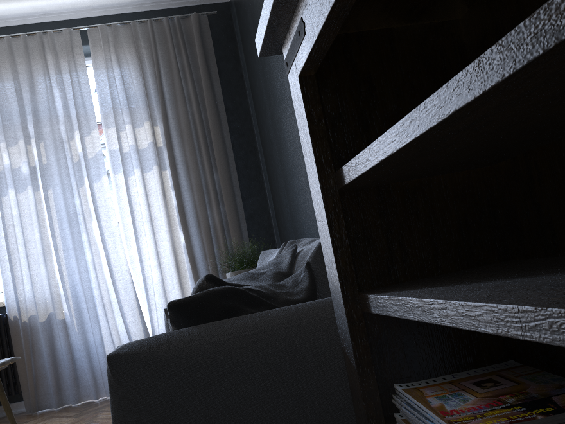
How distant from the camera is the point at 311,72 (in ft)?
3.53

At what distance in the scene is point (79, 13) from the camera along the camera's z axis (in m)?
4.63

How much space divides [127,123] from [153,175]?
1.50 ft

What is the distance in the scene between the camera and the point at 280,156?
12.5ft

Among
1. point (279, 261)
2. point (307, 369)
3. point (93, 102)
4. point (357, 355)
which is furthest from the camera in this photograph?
point (93, 102)

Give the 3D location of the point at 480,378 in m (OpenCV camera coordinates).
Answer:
(0.33, 0.27, 0.92)

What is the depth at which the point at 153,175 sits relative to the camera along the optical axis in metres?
4.39

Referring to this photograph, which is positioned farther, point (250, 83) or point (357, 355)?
point (250, 83)

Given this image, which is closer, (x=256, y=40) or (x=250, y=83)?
(x=256, y=40)

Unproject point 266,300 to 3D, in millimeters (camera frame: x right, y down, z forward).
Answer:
(-41, 229, 1468)

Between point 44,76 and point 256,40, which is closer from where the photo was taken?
point 256,40

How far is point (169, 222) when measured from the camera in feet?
14.3

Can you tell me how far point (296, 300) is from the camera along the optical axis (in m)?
1.48

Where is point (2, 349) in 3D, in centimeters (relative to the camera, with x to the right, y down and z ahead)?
(-204, 101, 415)

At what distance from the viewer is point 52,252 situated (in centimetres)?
419

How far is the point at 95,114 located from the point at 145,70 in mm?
512

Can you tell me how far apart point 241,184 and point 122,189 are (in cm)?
93

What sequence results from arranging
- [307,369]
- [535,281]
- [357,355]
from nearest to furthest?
[535,281], [357,355], [307,369]

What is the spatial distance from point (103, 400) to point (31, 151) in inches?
74.5

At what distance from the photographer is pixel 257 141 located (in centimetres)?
470

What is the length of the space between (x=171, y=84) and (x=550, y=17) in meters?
4.31

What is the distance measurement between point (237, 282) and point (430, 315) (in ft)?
3.16

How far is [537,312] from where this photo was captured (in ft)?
1.62
